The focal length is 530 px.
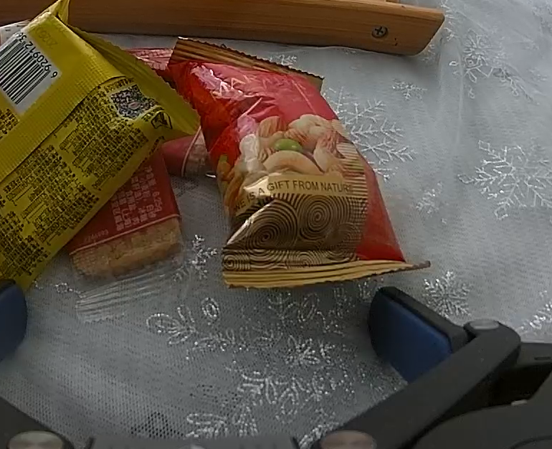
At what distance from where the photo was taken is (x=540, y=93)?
240mm

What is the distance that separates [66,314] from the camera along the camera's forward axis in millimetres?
143

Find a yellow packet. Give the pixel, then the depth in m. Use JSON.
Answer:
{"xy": [36, 151], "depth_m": 0.144}

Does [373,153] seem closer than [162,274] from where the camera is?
No

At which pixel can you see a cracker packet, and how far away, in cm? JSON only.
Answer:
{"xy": [129, 230], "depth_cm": 15.2}

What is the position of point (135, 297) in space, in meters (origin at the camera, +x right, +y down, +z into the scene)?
(-0.039, 0.021, 0.148)

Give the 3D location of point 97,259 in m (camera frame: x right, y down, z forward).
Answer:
(-0.052, 0.011, 0.150)

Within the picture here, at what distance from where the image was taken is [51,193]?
144mm

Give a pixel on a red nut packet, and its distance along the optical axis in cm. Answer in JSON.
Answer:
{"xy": [294, 166], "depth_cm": 13.8}

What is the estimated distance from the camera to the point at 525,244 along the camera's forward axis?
0.17 m

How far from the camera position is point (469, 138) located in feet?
0.68

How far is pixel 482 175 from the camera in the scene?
0.20 metres

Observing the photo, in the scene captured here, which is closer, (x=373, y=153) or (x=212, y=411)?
(x=212, y=411)

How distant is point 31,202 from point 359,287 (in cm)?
10.1

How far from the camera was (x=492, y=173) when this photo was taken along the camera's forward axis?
0.20 m

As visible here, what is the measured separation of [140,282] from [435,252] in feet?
0.30

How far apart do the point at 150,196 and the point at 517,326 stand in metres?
0.12

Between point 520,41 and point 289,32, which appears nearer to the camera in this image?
point 289,32

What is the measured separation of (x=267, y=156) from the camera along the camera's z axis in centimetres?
13.8

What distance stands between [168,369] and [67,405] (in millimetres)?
29
